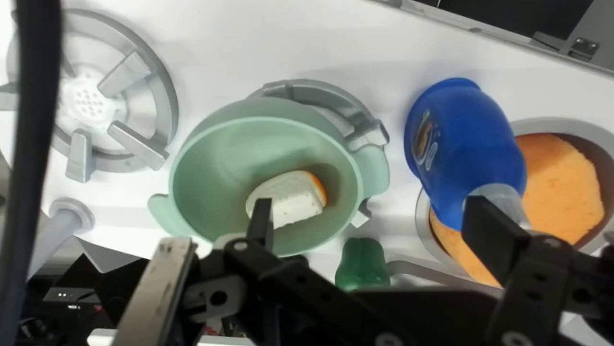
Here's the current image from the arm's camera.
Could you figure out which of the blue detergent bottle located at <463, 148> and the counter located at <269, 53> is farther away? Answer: the counter
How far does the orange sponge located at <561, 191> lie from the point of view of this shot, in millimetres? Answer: around 261 mm
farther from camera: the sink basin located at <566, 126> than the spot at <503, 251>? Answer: yes
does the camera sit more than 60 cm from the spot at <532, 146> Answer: no
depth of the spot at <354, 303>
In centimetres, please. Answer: around 7.9 cm
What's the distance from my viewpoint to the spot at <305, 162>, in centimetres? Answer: around 26.2 cm
